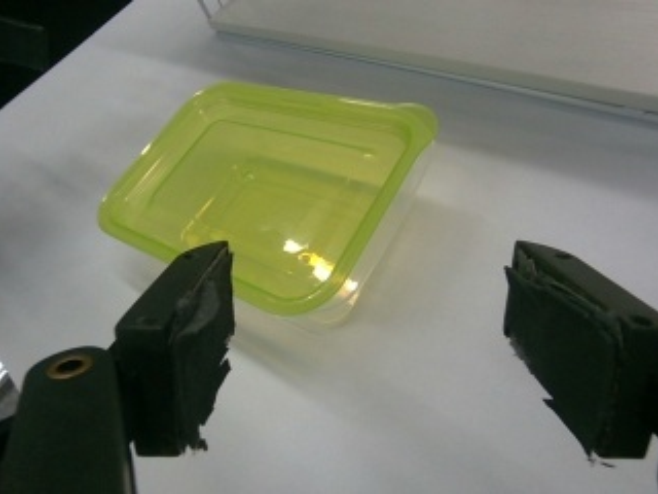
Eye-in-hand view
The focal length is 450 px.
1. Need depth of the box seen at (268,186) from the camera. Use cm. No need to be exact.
21 cm
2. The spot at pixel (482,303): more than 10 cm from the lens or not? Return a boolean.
true
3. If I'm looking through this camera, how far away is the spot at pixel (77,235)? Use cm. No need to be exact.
31 cm
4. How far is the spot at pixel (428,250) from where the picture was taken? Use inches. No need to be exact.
9 in
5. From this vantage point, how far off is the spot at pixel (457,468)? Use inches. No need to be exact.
6 in
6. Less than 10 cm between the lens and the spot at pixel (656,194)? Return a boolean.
false
